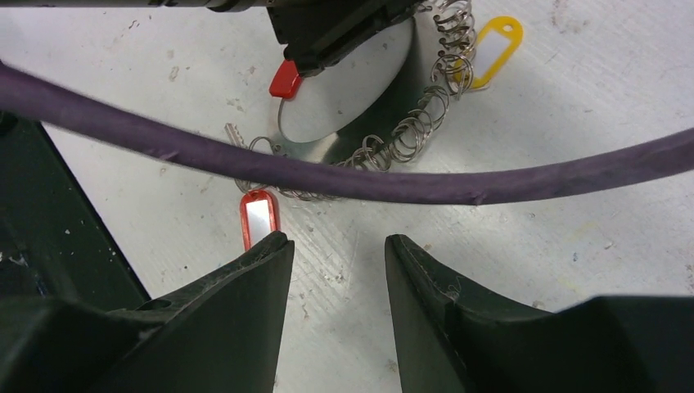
Input: If a robot told to pick up whichever of the red tag at column 259, row 209 or the yellow tag at column 499, row 38 is on the right grabbed the wrong one, which did it grab?
Output: the red tag
Input: To correct an aim that landed on the yellow tag at column 499, row 38 when the red tag at column 259, row 209 was the target, which way in the image should it move, left or right?
Output: left
